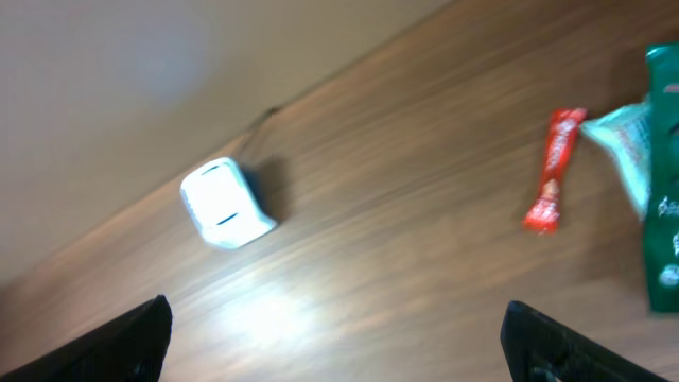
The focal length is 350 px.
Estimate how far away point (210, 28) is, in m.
0.419
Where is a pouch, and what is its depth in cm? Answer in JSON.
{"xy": [662, 181], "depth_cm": 34.7}
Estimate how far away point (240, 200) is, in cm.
51.2
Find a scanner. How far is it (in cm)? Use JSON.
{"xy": [226, 202], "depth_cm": 51.9}
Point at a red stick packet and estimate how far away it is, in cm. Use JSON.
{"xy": [553, 168], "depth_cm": 40.4}
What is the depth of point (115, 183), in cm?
63.0
